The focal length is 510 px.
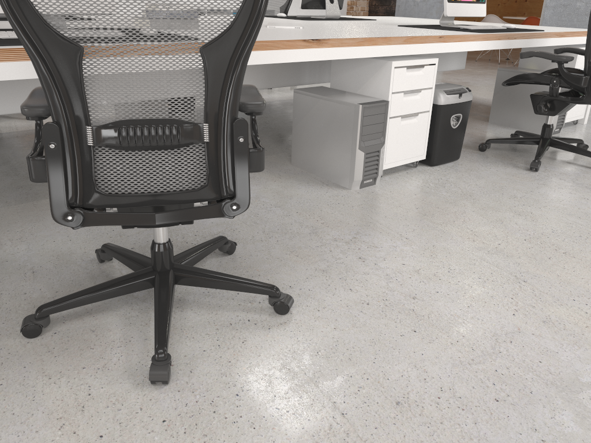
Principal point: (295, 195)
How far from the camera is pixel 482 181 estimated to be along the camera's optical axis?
2888mm

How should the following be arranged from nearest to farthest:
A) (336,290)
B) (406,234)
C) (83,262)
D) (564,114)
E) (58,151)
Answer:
(58,151) → (336,290) → (83,262) → (406,234) → (564,114)

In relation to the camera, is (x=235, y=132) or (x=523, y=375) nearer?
(x=235, y=132)

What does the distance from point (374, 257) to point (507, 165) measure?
164 cm

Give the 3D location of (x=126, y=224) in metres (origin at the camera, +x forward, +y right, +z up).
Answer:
(1.22, -0.41, -0.07)

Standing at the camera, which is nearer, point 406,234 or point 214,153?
point 214,153

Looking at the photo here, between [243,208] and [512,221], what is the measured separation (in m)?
1.58

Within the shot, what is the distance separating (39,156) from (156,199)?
0.28m

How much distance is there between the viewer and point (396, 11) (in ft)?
28.1

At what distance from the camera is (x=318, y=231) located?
2.21 metres

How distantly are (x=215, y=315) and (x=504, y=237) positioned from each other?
52.0 inches

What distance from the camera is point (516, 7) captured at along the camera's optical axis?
1197 cm

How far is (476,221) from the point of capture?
237 cm

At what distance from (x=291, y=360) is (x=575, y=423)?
72 centimetres

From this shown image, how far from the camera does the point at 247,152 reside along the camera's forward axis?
4.22 feet

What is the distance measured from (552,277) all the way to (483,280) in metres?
0.27

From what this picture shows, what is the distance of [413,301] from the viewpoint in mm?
1718

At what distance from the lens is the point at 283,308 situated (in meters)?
1.60

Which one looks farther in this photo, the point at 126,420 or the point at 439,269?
the point at 439,269

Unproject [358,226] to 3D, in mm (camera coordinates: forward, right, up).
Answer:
(2264, 277, -139)

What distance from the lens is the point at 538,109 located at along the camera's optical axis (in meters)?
3.19

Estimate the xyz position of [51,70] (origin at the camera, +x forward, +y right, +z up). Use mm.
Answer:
(1160, -555, 284)

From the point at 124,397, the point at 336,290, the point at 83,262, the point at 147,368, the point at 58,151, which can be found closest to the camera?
the point at 58,151
